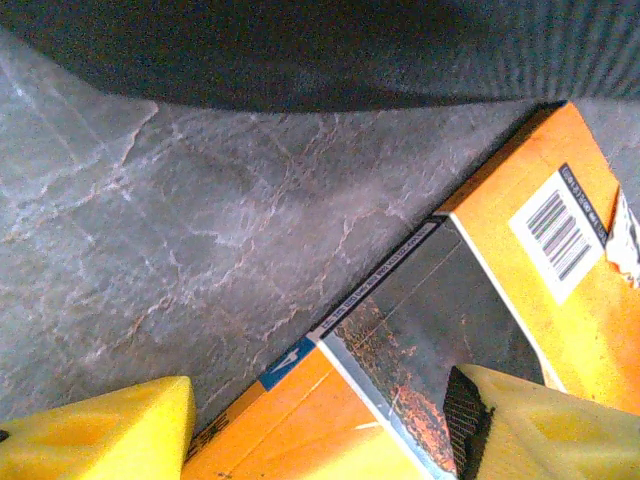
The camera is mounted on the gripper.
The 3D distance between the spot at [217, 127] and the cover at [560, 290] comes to 12 cm.
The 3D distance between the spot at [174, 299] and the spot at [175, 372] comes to 2 cm.
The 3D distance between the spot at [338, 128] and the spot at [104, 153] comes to 6 cm.
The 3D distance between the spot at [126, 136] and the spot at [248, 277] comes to 4 cm.
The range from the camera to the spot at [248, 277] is 10 cm.
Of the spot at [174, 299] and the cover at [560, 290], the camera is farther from the cover at [560, 290].
